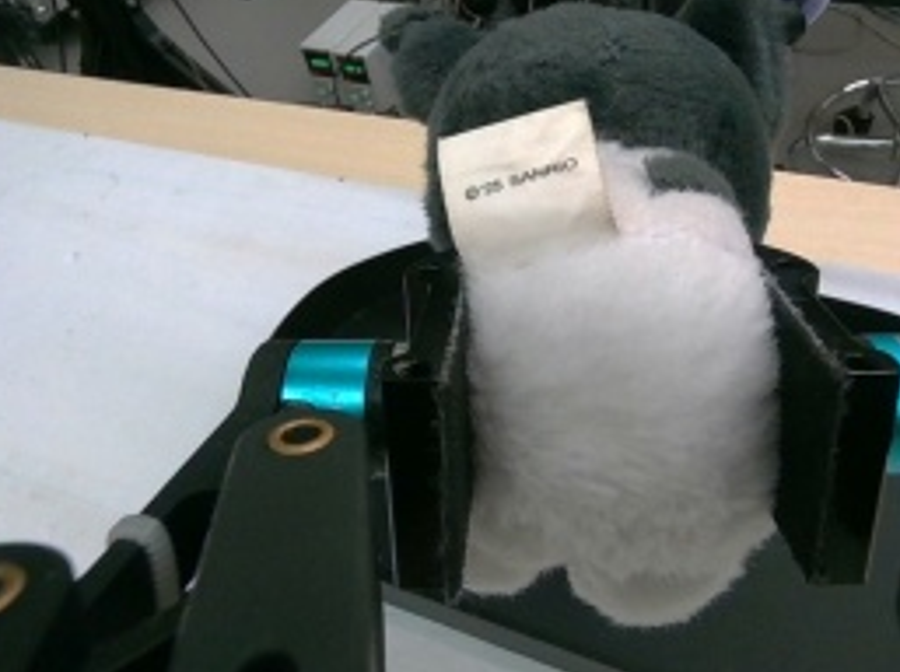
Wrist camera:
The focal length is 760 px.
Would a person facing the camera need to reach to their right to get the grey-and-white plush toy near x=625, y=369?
No
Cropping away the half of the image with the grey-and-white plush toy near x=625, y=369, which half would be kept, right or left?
Left
